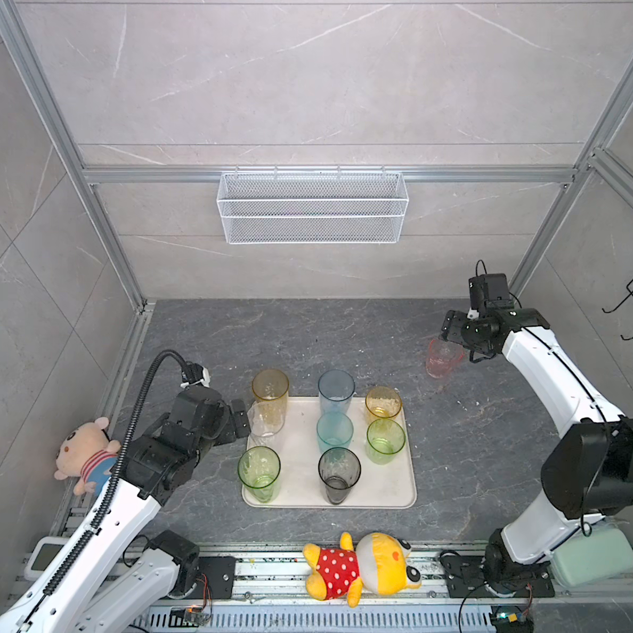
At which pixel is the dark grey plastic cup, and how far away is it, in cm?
(340, 469), 71.9 cm
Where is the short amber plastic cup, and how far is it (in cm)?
(382, 403), 97.1 cm
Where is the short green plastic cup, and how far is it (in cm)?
(384, 437), 91.9 cm
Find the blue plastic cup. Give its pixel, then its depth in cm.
(337, 385), 90.3 cm
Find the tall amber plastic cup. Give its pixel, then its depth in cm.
(267, 382), 87.4 cm
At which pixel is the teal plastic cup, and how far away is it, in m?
(333, 429), 0.917 m
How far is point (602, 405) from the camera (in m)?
0.486
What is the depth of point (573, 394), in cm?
50.1
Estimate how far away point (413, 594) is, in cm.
74.2
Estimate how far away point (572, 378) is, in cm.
52.2
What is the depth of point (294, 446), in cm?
91.9
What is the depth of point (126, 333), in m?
1.219
